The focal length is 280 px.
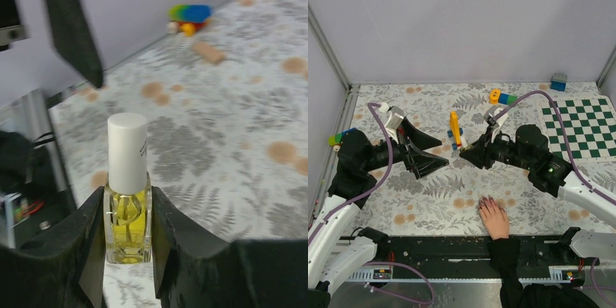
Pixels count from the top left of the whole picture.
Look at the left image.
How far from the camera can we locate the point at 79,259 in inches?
2.60

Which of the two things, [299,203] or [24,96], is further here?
[24,96]

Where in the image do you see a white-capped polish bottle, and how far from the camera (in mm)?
(128, 192), 113 mm

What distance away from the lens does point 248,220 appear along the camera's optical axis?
402 millimetres

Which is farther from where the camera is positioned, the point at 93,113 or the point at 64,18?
the point at 93,113

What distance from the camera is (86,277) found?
73 millimetres

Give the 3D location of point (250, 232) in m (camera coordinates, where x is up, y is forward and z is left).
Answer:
(-0.108, 0.394, -0.132)

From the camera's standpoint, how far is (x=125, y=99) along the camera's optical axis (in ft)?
1.953

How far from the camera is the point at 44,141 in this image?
0.587m

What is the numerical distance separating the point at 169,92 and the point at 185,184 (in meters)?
0.207

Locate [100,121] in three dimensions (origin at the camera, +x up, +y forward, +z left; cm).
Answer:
(6.9, 58.2, 11.3)

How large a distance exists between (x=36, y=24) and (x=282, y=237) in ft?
2.039

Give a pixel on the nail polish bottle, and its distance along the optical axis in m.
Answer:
(128, 220), 0.116 m

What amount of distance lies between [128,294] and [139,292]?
17 mm

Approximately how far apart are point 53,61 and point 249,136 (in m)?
0.497

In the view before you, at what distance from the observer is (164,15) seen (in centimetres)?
70.4

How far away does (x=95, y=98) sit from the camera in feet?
2.053

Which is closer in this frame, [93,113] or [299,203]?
[299,203]

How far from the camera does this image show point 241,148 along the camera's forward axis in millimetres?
462
